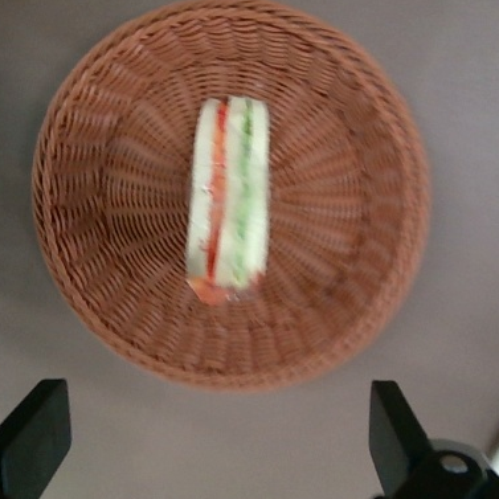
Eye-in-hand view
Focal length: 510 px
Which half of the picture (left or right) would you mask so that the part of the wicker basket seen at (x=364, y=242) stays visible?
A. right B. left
B
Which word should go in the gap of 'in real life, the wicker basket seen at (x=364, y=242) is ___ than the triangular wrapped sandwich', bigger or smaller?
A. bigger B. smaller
A
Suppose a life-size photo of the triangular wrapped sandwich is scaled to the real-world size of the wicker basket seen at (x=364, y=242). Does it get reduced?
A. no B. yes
A
